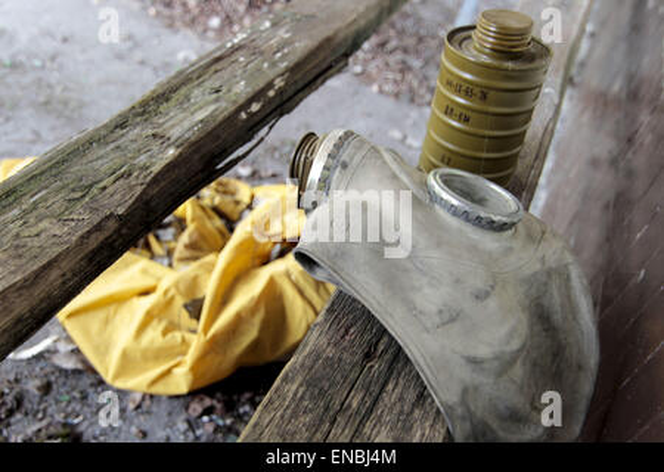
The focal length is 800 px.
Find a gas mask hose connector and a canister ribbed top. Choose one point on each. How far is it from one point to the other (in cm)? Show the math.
Gas mask hose connector: pixel (303, 161), depth ~ 58.5 cm
Canister ribbed top: pixel (502, 31), depth ~ 63.3 cm
Gap across the image ~ 18.8 cm
Depth gap = 63.3 - 58.5 = 4.8 cm
Total distance = sqrt(gap across the image**2 + depth gap**2) = sqrt(18.8**2 + 4.8**2) = 19.4 cm
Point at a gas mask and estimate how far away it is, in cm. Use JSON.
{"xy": [453, 286], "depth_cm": 52.5}
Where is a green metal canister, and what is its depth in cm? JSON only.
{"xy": [486, 96], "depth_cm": 66.1}
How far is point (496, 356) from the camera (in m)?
0.513
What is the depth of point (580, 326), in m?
0.555
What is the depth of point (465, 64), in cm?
65.4
